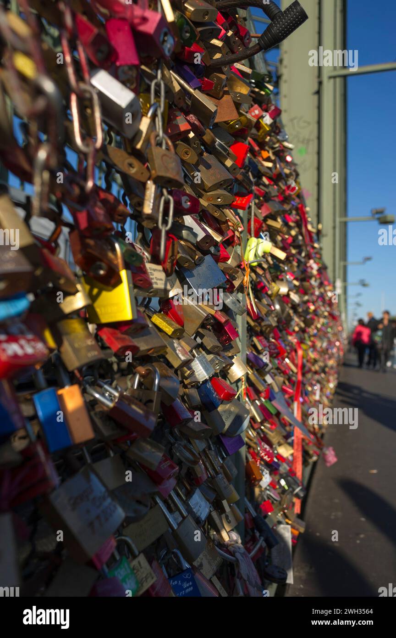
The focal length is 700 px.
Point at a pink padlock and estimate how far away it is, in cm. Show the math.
Pixel: (123, 49)
Edges: (115, 18), (134, 84)
Span in pixels = √((134 − 115)² + (84 − 18)²) = 69 px
Physical span ≈ 4.7 cm
Distance from the camera = focal length × physical span ÷ span in pixels = 700 × 4.7 ÷ 69 = 47.7 cm
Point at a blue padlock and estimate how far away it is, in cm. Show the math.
Pixel: (51, 416)
Edges: (37, 371), (61, 449)
Span in pixels = √((61 − 37)² + (449 − 371)²) = 82 px
Physical span ≈ 5.1 cm
Distance from the camera = focal length × physical span ÷ span in pixels = 700 × 5.1 ÷ 82 = 43.5 cm
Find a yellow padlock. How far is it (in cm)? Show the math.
Pixel: (111, 297)
Edges: (105, 323), (119, 244)
Span in pixels = √((119 − 105)² + (323 − 244)²) = 80 px
Physical span ≈ 5.6 cm
Distance from the camera = focal length × physical span ÷ span in pixels = 700 × 5.6 ÷ 80 = 49.0 cm
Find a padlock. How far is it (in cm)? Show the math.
Pixel: (83, 513)
Edges: (74, 474), (91, 556)
Span in pixels = √((91 − 74)² + (556 − 474)²) = 84 px
Physical span ≈ 5.3 cm
Distance from the camera = focal length × physical span ÷ span in pixels = 700 × 5.3 ÷ 84 = 44.2 cm
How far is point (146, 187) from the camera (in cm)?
54.5
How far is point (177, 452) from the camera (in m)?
0.62
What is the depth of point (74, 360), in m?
0.46
